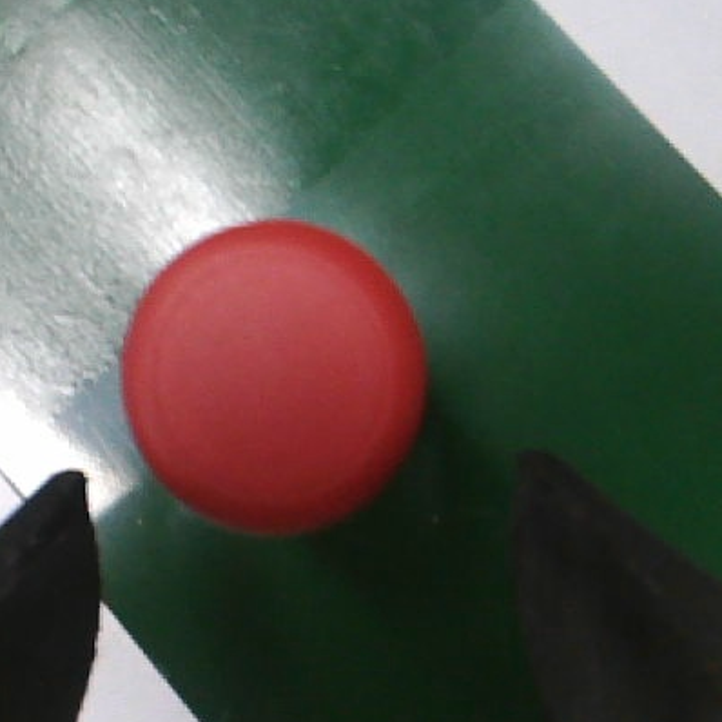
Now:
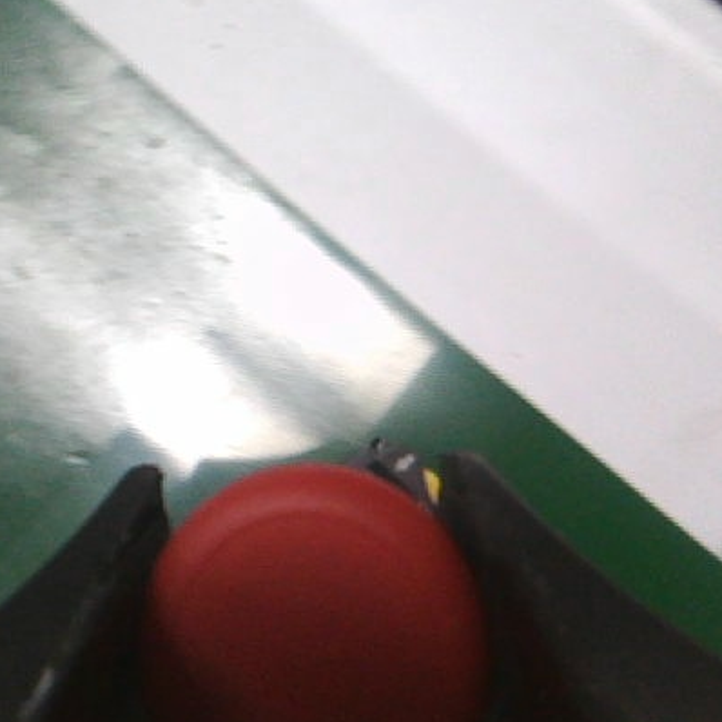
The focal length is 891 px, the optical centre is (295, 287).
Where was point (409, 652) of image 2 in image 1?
moved
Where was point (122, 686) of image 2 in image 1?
on the gripper
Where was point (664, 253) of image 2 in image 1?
out of view
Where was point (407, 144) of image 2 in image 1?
out of view
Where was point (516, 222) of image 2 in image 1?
out of view
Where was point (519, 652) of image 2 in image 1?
on the gripper
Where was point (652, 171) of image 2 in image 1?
out of view
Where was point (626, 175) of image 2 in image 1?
out of view
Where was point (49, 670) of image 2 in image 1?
on the gripper
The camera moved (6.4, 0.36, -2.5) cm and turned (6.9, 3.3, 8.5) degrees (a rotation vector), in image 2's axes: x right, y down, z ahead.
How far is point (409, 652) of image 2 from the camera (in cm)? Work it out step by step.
Same point in image 1: it moved, so can't triangulate
Estimated depth ≈ 9.0 cm
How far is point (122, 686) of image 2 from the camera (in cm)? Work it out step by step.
Same point in image 1: it moves with the camera, so can't triangulate
Estimated depth ≈ 8.7 cm
